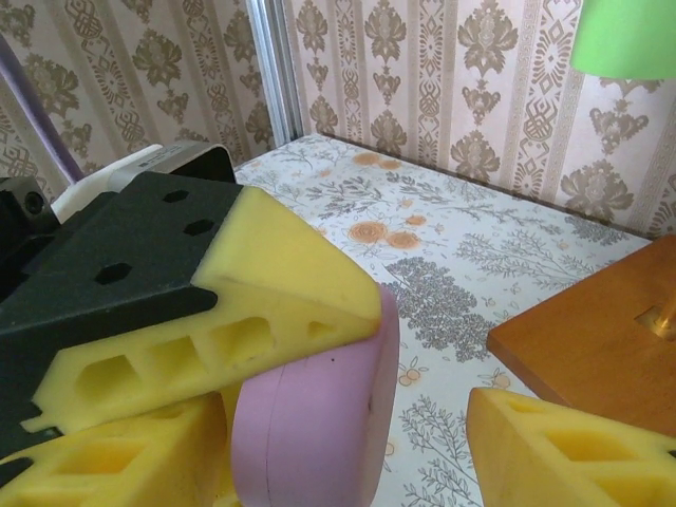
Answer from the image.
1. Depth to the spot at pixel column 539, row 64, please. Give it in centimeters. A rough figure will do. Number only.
40
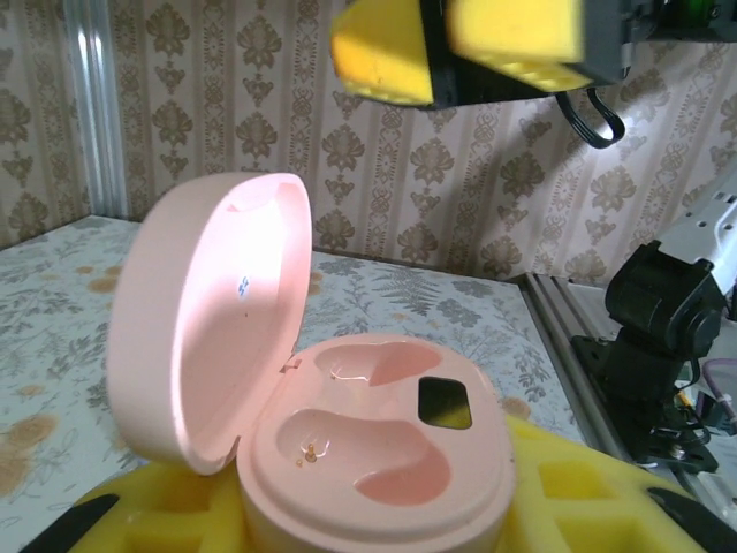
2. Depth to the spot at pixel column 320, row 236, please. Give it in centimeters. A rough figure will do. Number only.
77
